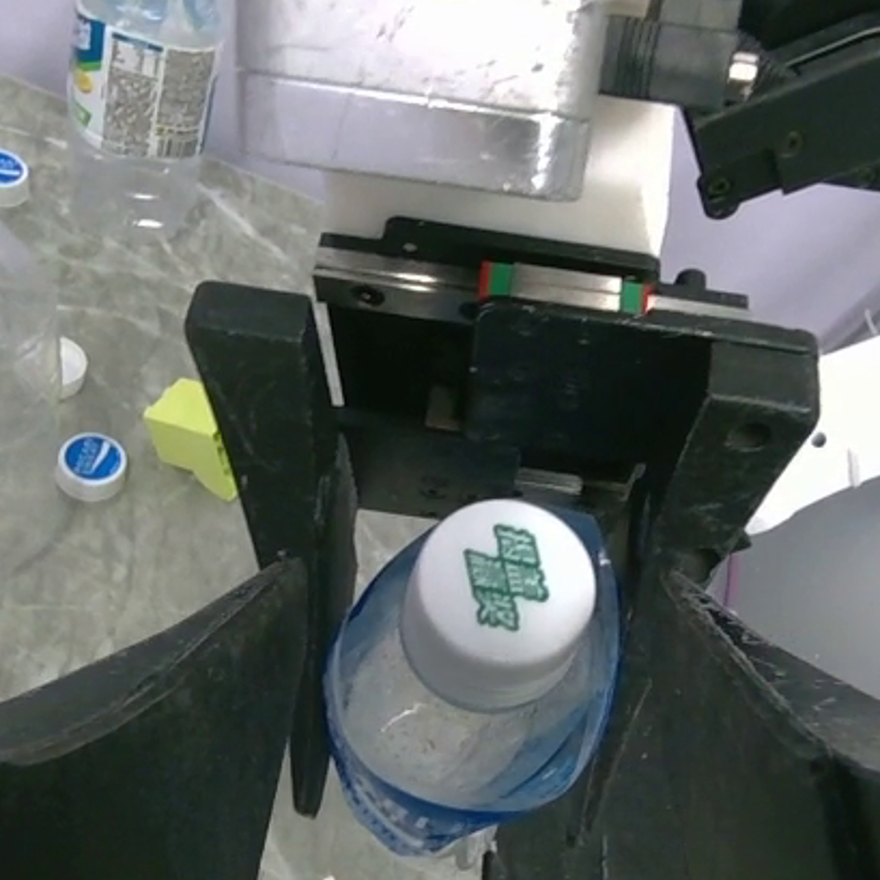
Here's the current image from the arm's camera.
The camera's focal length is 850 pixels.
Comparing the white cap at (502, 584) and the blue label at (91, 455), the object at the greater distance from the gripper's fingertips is the blue label.
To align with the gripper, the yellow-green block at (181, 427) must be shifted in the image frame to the right.
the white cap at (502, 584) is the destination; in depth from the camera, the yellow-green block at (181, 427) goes closer
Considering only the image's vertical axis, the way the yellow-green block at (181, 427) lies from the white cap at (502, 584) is up.
